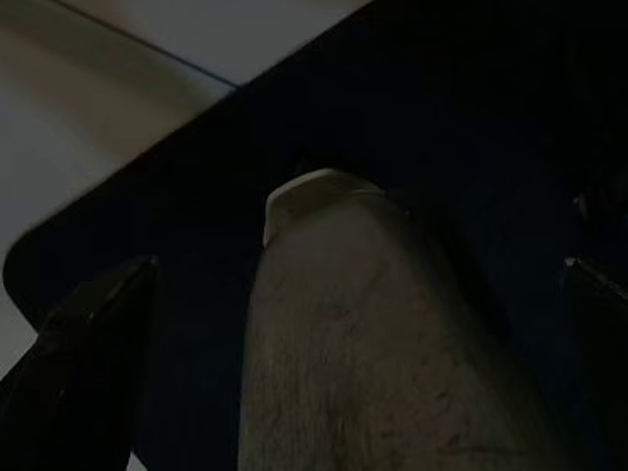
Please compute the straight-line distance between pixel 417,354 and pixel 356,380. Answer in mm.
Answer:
About 11 millimeters.
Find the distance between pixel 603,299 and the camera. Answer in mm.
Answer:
About 98 millimeters.
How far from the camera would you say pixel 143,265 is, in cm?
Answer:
About 10.5 centimeters.
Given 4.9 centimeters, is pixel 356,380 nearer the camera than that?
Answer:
Nope.
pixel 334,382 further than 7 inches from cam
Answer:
Nope.
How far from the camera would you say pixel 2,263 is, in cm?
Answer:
About 54.0 centimeters.
